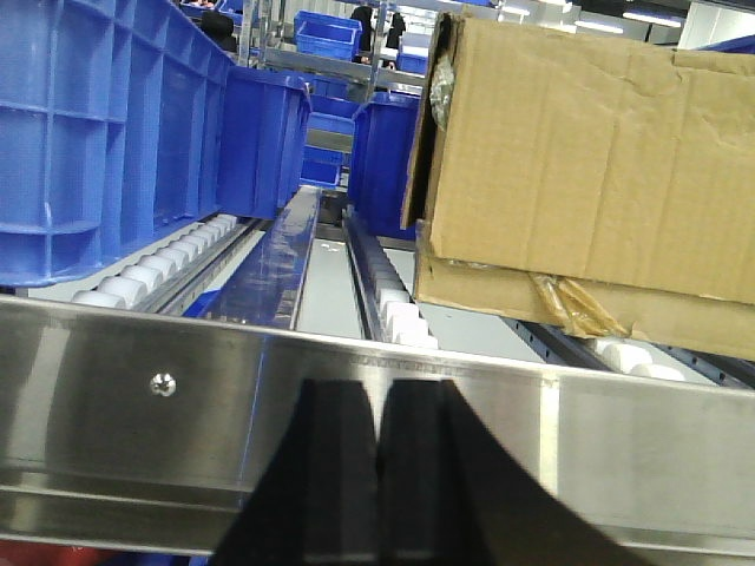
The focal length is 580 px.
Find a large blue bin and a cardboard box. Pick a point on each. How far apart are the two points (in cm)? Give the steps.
Large blue bin: pixel (107, 131), depth ≈ 31.9 cm
Cardboard box: pixel (578, 165), depth ≈ 40.0 cm
Offset across the image ≈ 28.4 cm
Depth offset = 40.0 - 31.9 = 8.1 cm
Total distance = √(offset across the image² + depth offset²) = √(28.4² + 8.1²) = 29.5 cm
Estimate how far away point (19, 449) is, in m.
0.217
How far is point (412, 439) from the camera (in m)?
0.092
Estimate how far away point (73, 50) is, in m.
0.286
